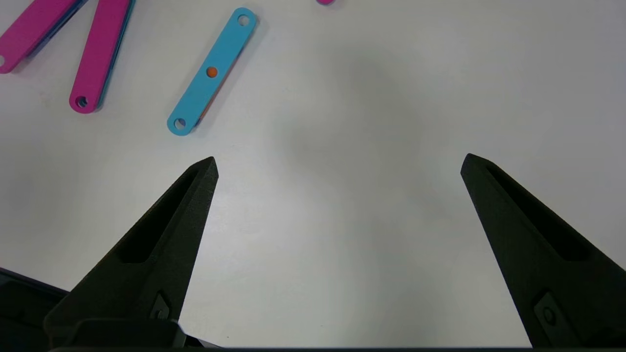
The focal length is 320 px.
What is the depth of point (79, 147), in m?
0.268
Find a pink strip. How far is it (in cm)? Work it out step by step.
Location: (107, 25)
Opposite edges: (84, 50), (113, 59)
Apparent span = sqrt((113 - 84)^2 + (59 - 50)^2) = 30 px
Physical span ≈ 2.3 cm
Distance = focal length * physical span / apparent span = 320 * 2.3 / 30 = 24.5 cm
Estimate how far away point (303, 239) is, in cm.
29.3
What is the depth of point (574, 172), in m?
0.316
